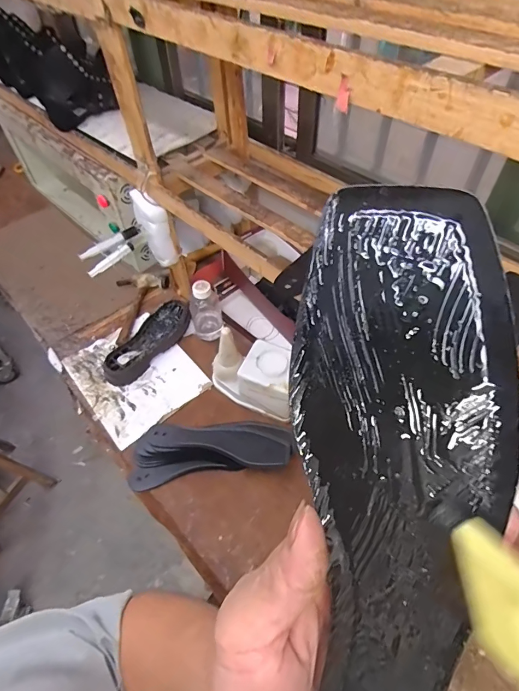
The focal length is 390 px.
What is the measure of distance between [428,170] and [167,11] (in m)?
0.571

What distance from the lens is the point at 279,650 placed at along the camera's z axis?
5.87 inches

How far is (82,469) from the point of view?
5.024ft

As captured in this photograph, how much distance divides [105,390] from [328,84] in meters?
0.746

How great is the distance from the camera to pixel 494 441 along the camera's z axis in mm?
130

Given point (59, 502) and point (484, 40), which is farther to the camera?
point (59, 502)

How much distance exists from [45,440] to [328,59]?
5.417 feet

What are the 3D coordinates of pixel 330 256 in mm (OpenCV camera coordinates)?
(26, -33, 145)

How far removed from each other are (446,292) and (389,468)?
0.064m

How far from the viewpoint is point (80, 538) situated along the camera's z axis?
1.379 metres

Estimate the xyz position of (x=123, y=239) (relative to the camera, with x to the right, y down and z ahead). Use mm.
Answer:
(-291, -226, 837)

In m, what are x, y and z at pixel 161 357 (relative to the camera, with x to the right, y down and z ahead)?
(-0.230, 0.028, 0.921)

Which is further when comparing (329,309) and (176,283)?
(176,283)

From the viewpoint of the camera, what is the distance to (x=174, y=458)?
30.12 inches

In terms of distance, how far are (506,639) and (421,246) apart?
0.125 meters

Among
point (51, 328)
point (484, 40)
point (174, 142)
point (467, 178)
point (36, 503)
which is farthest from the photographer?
point (36, 503)

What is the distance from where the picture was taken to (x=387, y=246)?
0.139 meters

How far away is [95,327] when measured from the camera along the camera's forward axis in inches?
40.25

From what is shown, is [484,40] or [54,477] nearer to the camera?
[484,40]

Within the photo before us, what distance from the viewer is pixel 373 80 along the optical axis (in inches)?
13.38

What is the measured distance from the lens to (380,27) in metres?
0.379

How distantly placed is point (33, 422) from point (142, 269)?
94.8cm

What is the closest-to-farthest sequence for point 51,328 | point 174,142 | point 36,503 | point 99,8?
point 99,8 → point 174,142 → point 51,328 → point 36,503
